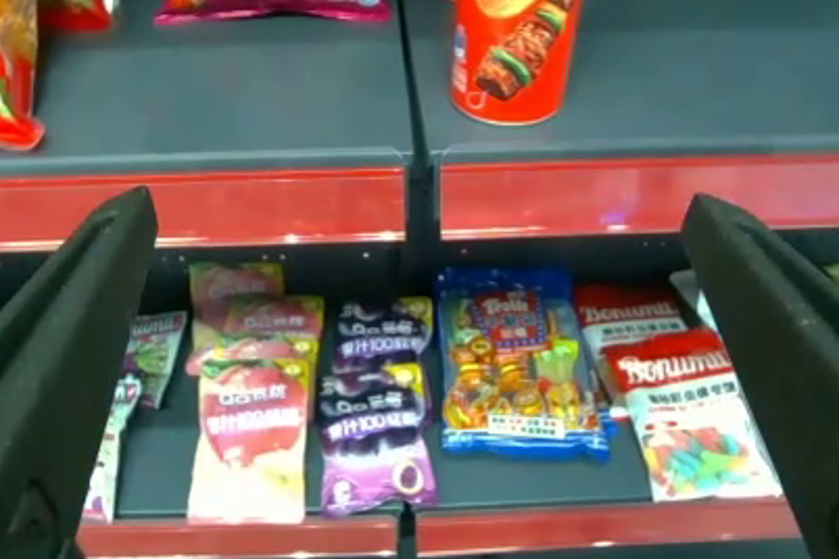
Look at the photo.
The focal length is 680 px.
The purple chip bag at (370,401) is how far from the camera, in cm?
About 71.1 cm.
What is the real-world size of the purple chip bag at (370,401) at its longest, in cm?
About 13.9 cm.
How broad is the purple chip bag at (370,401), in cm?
About 9.7 cm.
